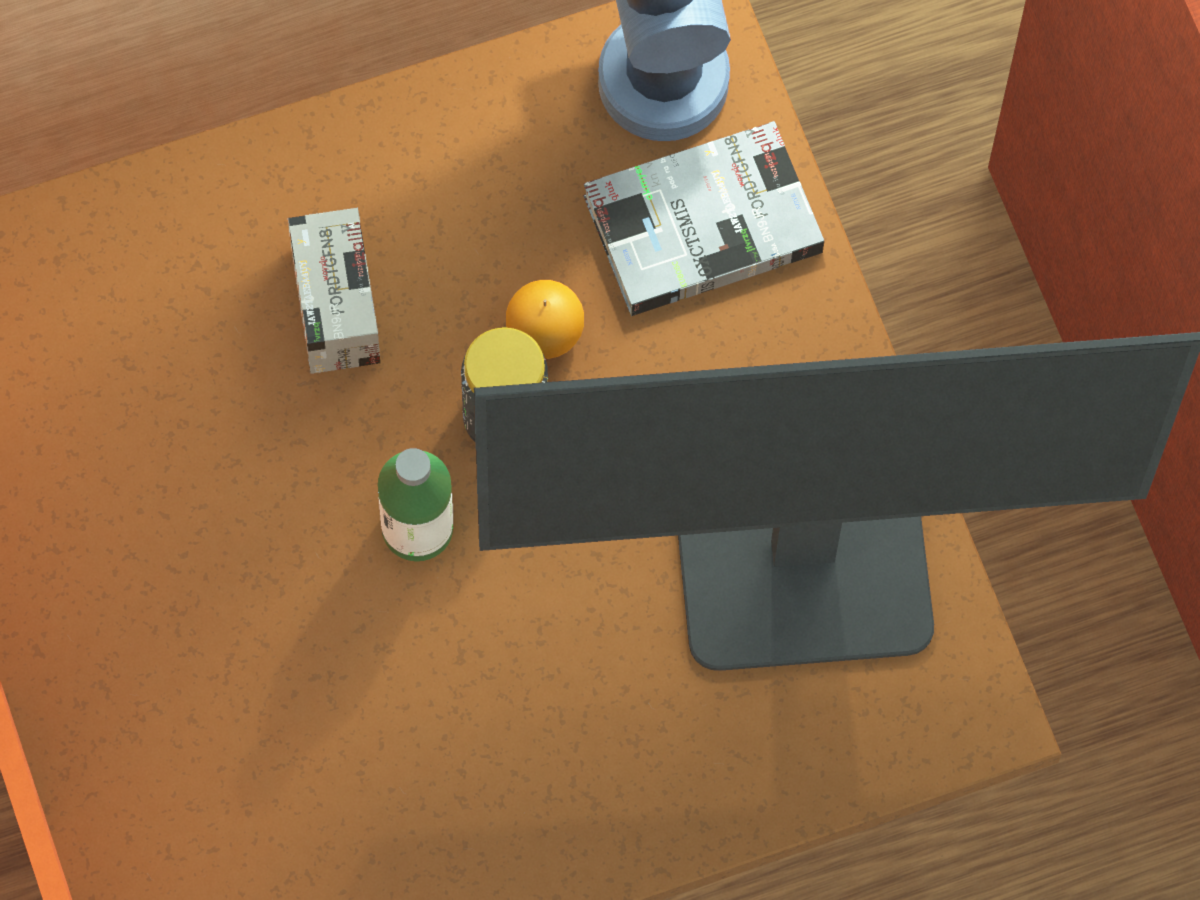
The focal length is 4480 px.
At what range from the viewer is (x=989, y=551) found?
480.8 centimetres

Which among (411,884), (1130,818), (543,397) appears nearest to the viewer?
(543,397)

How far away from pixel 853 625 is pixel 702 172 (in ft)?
1.493

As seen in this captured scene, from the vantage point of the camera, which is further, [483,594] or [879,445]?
[483,594]

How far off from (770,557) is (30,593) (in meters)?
0.663

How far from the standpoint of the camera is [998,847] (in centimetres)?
468.9

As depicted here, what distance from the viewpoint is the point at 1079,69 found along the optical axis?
4.475 m

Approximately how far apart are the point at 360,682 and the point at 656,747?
10.61 inches

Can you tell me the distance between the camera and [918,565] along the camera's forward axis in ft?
13.172

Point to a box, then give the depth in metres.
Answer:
(334, 290), 4.035 metres

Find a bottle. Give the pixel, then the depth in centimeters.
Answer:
(415,505), 390.8 centimeters

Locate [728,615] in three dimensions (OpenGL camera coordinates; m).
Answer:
(0.115, -0.148, -3.995)

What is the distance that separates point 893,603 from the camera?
4.002m

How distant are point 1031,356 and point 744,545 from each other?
527 mm

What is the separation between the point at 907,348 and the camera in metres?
4.891

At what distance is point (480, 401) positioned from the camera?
3.551m

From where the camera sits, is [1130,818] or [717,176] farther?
[1130,818]

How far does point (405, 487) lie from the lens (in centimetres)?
389.7

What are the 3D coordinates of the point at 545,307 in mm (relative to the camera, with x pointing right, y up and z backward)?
(-49, 129, -4039)
